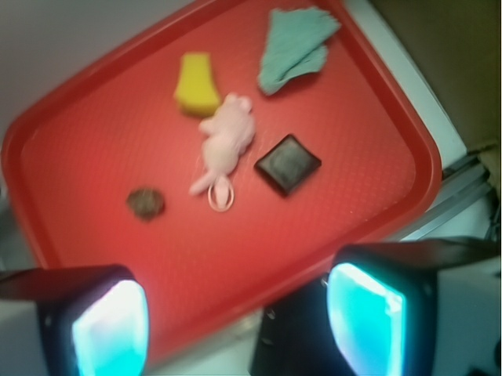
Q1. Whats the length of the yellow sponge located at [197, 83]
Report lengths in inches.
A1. 2.4in

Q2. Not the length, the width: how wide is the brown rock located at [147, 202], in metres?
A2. 0.032m

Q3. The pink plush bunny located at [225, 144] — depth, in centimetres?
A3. 23.8cm

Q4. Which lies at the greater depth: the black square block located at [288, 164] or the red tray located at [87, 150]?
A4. the red tray

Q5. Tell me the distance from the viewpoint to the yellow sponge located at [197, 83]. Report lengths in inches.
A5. 9.3in

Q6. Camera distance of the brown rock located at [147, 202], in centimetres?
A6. 24.3cm

